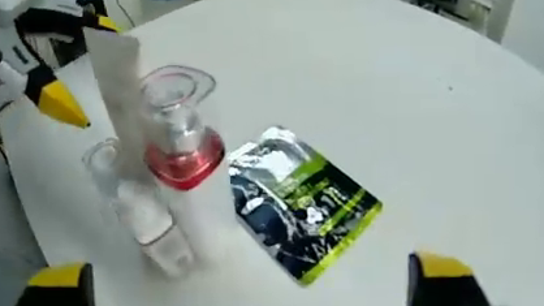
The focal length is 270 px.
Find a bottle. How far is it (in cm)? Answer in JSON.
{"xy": [186, 160], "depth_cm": 13.3}
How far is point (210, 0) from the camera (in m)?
0.74
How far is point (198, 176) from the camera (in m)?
0.14
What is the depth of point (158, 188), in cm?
14.4
